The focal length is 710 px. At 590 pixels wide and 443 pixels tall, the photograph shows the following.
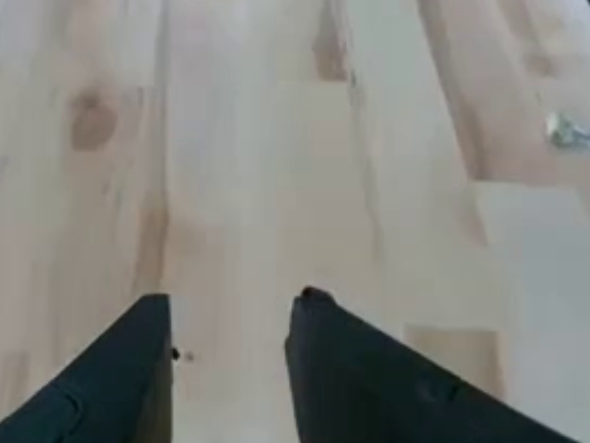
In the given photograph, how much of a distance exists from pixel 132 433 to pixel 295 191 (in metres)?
0.218

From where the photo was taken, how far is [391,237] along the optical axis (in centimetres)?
27.3

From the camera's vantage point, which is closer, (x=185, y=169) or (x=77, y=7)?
(x=185, y=169)

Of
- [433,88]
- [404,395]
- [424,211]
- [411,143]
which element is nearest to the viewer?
[404,395]

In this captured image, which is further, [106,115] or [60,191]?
[106,115]

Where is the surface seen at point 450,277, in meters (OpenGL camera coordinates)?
(0.054, -0.020, -0.266)

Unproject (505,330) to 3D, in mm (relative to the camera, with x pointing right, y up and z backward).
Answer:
(70, -37, -256)

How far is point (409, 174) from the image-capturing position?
11.61 inches

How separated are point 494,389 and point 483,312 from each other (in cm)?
2.9

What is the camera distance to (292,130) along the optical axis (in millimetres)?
300

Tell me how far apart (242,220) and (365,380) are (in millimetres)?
190

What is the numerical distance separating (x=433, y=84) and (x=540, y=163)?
5.8 centimetres

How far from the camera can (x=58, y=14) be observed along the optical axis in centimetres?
32.5

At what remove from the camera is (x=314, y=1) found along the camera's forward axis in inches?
14.20

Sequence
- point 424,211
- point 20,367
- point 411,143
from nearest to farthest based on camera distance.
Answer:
point 20,367
point 424,211
point 411,143

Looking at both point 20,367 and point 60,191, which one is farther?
point 60,191

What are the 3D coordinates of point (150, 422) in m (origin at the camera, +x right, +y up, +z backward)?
(-0.015, -0.021, -0.073)

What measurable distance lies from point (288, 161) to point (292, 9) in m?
0.103

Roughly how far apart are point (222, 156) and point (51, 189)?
0.069 metres

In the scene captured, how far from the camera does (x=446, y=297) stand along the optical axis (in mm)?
261

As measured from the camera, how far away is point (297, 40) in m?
0.338

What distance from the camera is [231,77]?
0.315 metres

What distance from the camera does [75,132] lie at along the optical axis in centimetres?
27.9
